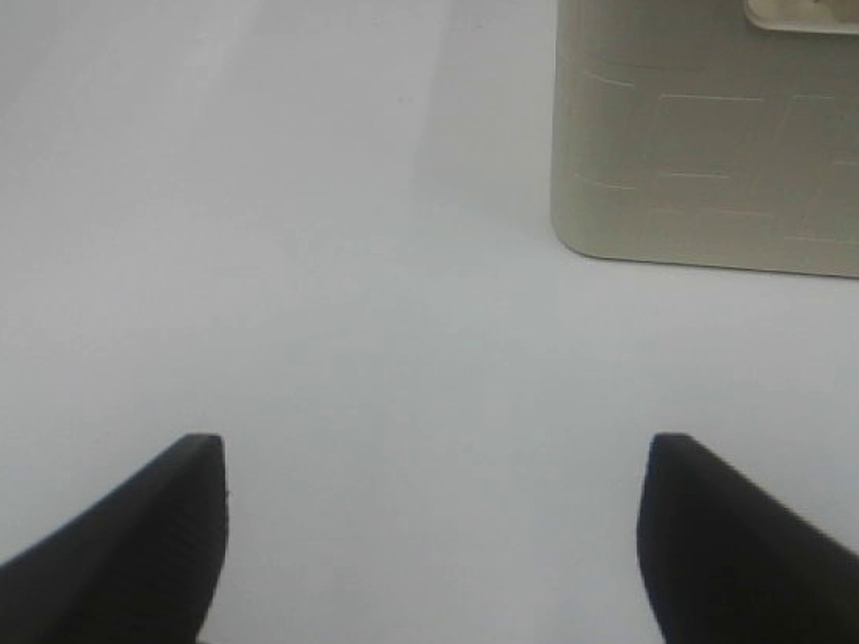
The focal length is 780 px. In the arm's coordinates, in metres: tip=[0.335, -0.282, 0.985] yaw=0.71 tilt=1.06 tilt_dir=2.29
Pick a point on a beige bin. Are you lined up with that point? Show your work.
Beige bin: pixel (740, 111)
Spot straight below the gripper: below the picture
Gap right in the picture ~ 0.145 m
Gap up in the picture ~ 0.241 m
Picture right, in the arm's axes = (cos(yaw), sin(yaw)) = (cos(0.71), sin(0.71)) = (0.758, 0.652)
Picture up, in the arm's axes = (-sin(yaw), cos(yaw)) = (-0.652, 0.758)
Move = gap right * picture right + gap up * picture up = 0.145 * (0.758, 0.652) + 0.241 * (-0.652, 0.758) = (-0.047, 0.277) m
Target = tip + move = (0.335, -0.282) + (-0.047, 0.277) = (0.288, -0.005) m
Distance to move = sqrt((-0.047)**2 + 0.277**2) = 0.281 m
Lined up (within 0.02 m)? 0.281 >= 0.02, so no
